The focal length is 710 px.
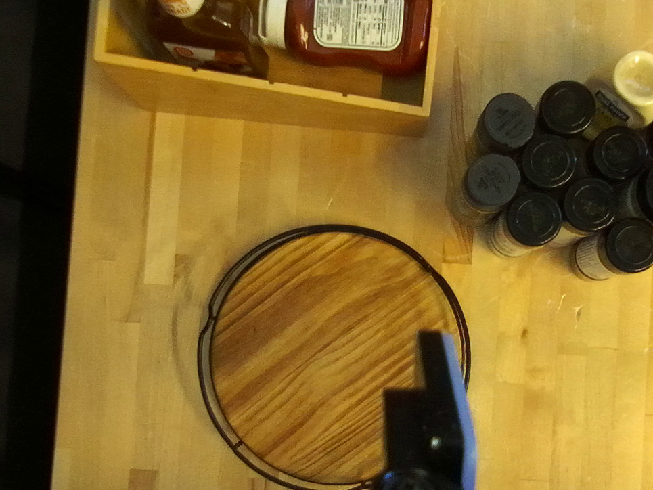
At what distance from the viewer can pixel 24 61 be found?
0.91m

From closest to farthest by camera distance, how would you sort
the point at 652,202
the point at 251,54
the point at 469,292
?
the point at 652,202 → the point at 251,54 → the point at 469,292

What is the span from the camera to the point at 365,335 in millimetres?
641

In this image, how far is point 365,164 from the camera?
685 millimetres

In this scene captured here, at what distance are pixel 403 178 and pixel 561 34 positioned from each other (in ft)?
0.67

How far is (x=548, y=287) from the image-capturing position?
2.163 ft

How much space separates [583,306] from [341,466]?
271mm

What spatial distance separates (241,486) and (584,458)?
0.32 meters

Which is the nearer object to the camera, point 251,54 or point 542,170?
point 542,170

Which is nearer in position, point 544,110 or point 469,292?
point 544,110

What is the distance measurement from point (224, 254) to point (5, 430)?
39.6 centimetres

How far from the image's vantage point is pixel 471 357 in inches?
25.83

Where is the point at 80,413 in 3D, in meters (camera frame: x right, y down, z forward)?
(-0.233, 0.161, 0.675)

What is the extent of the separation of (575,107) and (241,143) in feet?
1.01

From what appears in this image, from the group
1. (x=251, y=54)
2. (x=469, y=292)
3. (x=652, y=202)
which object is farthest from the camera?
(x=469, y=292)

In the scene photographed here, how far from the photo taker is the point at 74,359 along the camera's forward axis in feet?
2.24

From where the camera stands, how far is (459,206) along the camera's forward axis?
0.62 meters

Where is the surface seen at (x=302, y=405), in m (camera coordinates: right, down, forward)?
(-0.021, 0.146, 0.638)

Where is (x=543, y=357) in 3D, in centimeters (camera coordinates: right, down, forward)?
(20.4, 10.6, 65.3)

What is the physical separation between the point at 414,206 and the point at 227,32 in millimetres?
230

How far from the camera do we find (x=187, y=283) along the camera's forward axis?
68.2 cm

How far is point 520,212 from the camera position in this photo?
22.04 inches

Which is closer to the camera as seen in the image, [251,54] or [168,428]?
[251,54]
